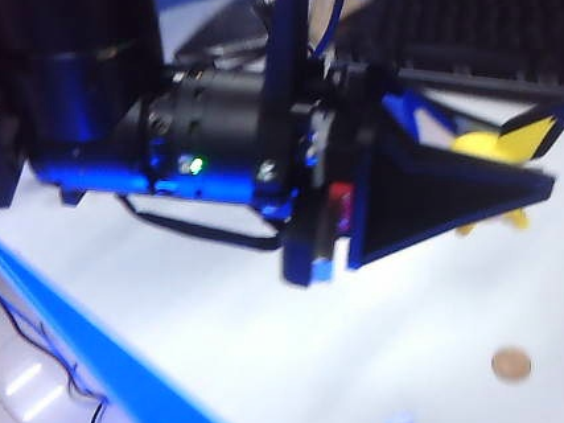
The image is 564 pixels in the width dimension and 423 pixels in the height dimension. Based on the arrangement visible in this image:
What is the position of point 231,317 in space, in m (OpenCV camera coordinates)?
(-0.032, 0.068, 0.390)

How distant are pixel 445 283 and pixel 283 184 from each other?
0.18 metres

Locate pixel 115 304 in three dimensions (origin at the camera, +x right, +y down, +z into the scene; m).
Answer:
(-0.113, 0.064, 0.425)

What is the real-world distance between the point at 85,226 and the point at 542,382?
0.36m

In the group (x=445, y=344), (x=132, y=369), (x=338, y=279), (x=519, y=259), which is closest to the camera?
(x=445, y=344)

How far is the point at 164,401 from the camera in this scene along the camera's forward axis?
0.92 m

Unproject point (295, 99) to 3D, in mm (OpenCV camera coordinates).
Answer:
(5, -41, 220)

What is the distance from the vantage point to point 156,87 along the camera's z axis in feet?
0.77

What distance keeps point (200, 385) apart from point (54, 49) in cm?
22.0

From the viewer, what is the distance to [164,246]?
1.497ft

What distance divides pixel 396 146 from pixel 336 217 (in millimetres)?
32

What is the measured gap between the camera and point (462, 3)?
532 mm

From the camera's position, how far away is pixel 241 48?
0.64 meters

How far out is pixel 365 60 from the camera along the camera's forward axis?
544mm

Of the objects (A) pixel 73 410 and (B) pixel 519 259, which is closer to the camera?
(B) pixel 519 259

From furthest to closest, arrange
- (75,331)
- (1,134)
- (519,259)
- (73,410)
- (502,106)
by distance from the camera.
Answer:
(73,410) → (75,331) → (502,106) → (519,259) → (1,134)

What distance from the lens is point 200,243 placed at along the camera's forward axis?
1.468 feet

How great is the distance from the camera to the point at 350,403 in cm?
32.5

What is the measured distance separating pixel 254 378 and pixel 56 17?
22.8 cm

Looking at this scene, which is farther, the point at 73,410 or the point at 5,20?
the point at 73,410

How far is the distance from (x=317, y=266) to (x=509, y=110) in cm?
34.8

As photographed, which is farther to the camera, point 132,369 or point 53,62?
point 132,369

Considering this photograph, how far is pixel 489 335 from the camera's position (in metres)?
0.33
